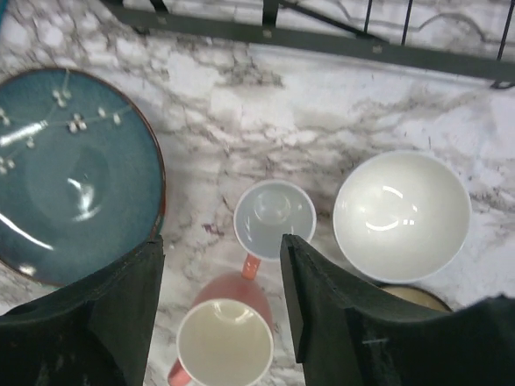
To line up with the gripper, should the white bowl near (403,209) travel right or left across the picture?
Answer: left
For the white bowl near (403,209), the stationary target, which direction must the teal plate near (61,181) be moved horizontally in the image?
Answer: right
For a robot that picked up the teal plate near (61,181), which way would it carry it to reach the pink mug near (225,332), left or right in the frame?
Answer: right
